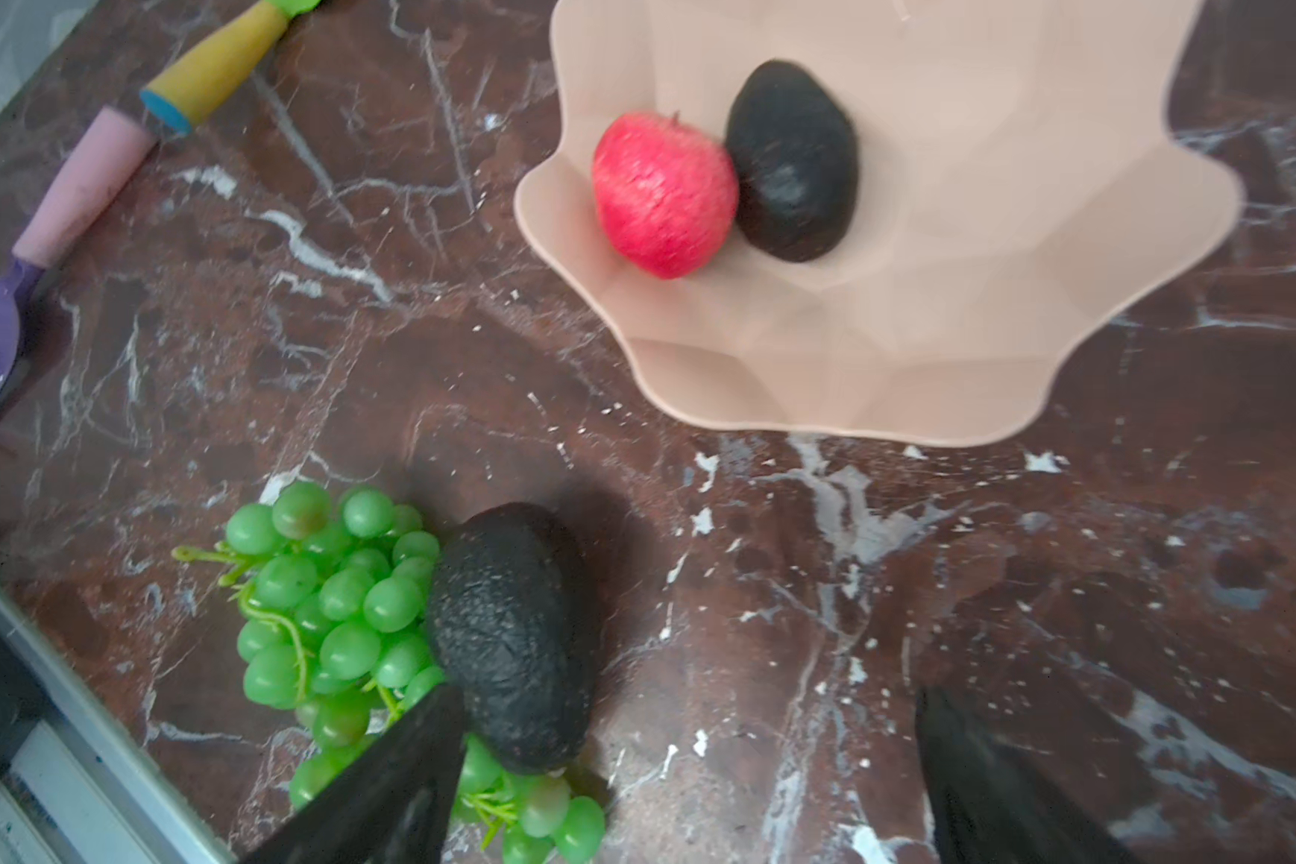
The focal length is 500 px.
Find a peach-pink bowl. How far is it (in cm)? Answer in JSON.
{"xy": [1037, 203], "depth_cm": 20.6}
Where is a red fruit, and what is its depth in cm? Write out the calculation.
Location: (664, 176)
Edge pixels: (594, 158), (729, 231)
Span in pixels = √((729 − 594)² + (231 − 158)²) = 153 px
True span ≈ 5.7 cm
Depth = focal length × true span / span in pixels = 500 × 5.7 / 153 = 18.6 cm
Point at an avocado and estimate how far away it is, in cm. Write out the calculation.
Location: (793, 147)
Edge pixels: (779, 61), (808, 260)
Span in pixels = √((808 − 779)² + (260 − 61)²) = 201 px
True span ≈ 8.1 cm
Depth = focal length × true span / span in pixels = 500 × 8.1 / 201 = 20.1 cm
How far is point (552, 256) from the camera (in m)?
0.19
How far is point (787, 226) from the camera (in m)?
0.20
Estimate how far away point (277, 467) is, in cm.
26.2
